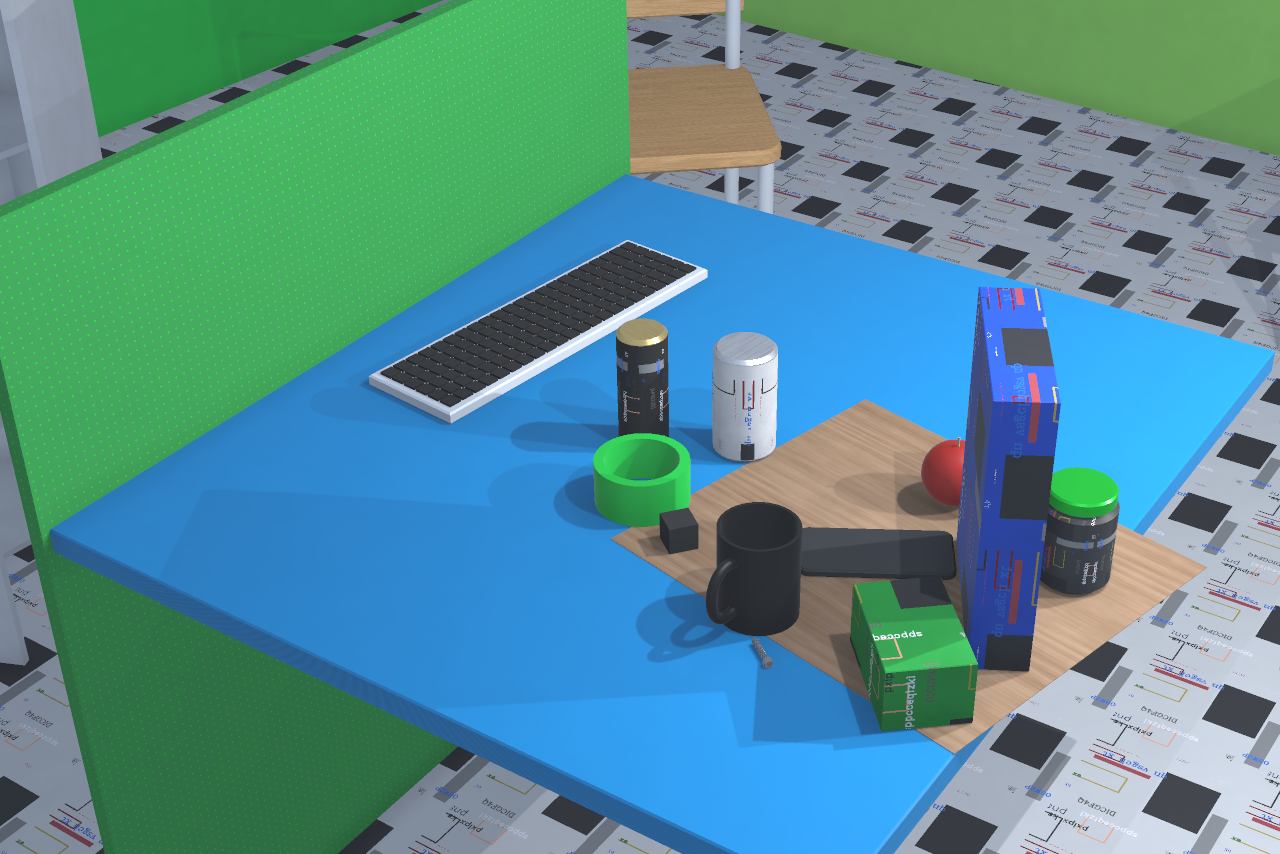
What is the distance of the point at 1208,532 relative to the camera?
9.899 ft

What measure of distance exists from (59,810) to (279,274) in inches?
36.72

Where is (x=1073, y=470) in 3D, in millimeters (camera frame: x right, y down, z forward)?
(400, 40, 1725)

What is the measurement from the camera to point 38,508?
183.5 centimetres

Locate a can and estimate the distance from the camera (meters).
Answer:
(642, 377), 1.903 meters

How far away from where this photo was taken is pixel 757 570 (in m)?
1.651

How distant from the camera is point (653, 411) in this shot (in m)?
1.927

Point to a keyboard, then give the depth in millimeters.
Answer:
(536, 330), 2145 millimeters

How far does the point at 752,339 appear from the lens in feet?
6.245

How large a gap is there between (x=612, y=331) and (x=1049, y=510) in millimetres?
646

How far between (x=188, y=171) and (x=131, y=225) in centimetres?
8.5

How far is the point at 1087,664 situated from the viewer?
2.743m

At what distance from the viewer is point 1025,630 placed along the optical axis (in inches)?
63.66

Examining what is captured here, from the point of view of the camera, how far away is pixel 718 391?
1.901 meters

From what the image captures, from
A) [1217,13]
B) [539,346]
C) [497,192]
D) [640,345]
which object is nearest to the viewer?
[640,345]

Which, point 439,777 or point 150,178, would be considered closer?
point 150,178

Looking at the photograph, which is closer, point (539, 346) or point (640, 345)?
point (640, 345)

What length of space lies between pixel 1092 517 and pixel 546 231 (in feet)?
3.114

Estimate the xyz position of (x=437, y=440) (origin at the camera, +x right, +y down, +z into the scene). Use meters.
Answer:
(-0.215, 0.014, 1.981)
